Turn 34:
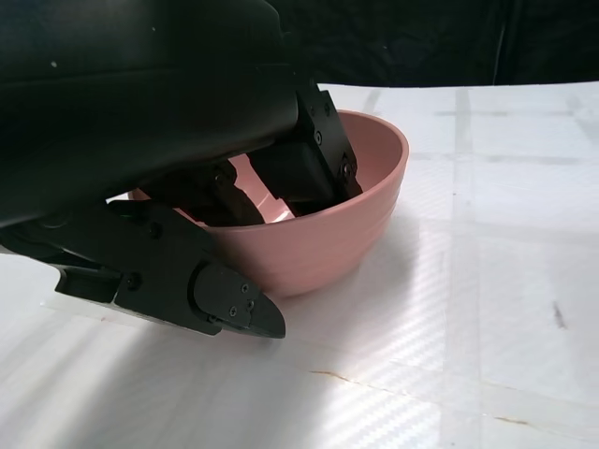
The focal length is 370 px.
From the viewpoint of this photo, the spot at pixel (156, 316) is 88 mm away.
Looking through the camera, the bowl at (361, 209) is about 128 mm away.
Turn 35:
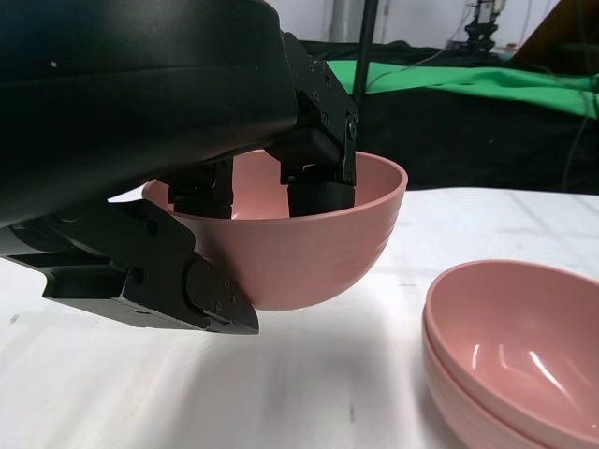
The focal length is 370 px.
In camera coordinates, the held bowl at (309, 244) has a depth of 127 mm.
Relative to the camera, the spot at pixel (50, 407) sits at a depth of 193 mm.
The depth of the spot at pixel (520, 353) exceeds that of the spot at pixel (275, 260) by 87 mm.
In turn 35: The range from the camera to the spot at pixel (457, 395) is 153 mm.
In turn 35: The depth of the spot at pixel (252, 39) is 77 mm.
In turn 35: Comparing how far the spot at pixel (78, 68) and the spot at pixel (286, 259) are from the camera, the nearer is the spot at pixel (78, 68).
